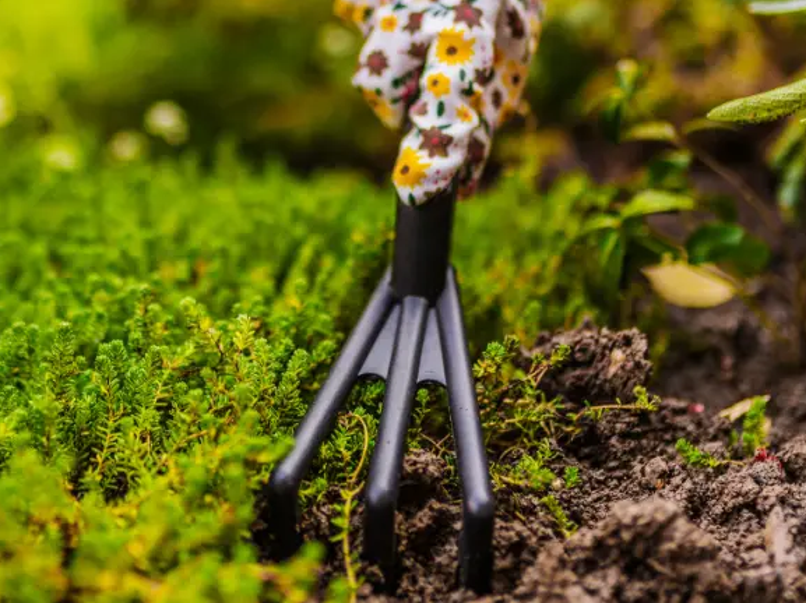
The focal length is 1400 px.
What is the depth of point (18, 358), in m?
0.55
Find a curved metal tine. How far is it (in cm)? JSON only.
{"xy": [467, 448], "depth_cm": 47.9}
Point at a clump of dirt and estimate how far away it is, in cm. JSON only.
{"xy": [592, 362], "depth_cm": 56.5}
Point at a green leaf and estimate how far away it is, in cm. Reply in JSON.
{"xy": [805, 88], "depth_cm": 53.0}
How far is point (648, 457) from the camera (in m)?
0.56
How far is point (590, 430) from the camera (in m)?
0.56
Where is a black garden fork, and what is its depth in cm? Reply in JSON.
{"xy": [405, 362], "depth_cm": 51.8}
